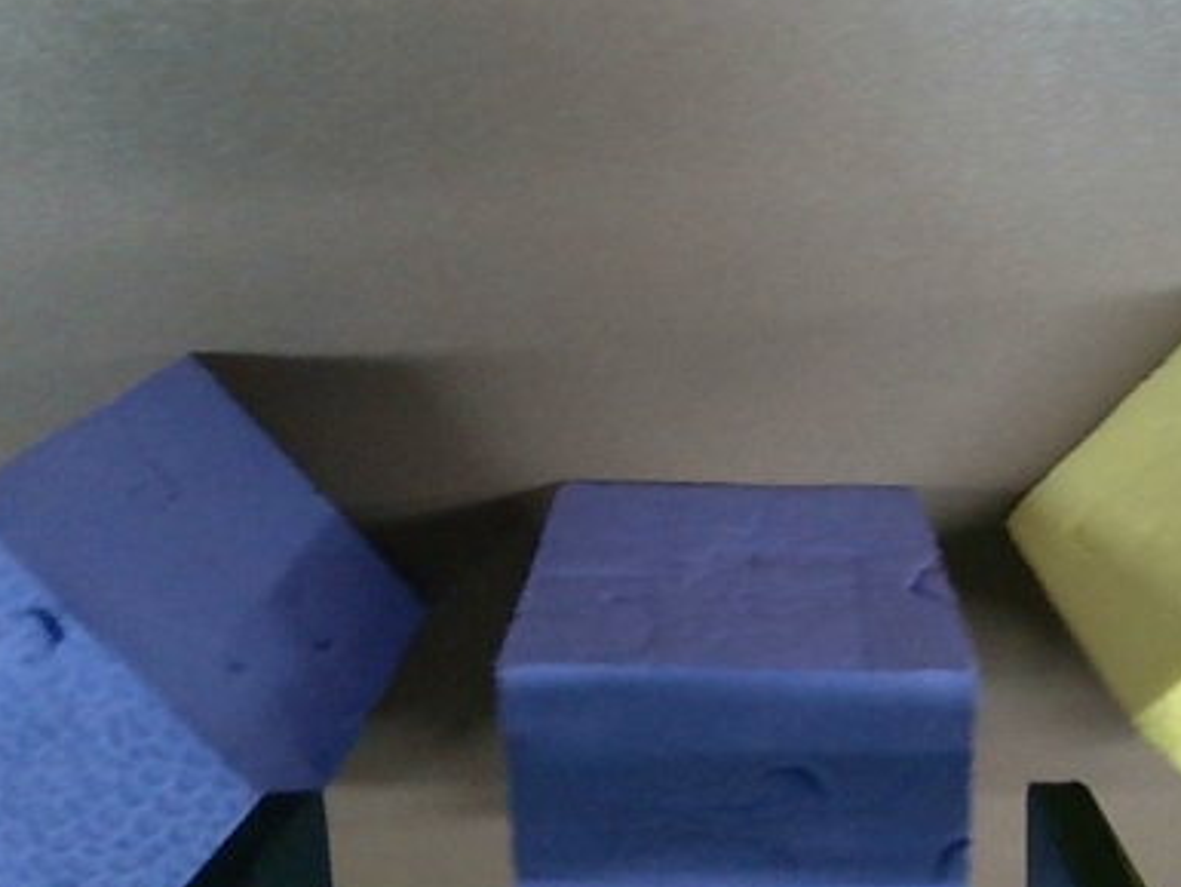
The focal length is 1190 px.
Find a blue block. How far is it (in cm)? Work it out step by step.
Pixel: (740, 667)
Edge pixels: (510, 759), (967, 759)
Apparent span = 967 - 510 = 457 px
Real span ≈ 5.7 cm
Depth = focal length · real span / apparent span = 1190 · 5.7 / 457 = 14.8 cm
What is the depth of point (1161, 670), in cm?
14.4
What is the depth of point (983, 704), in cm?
21.4
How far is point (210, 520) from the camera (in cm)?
17.3
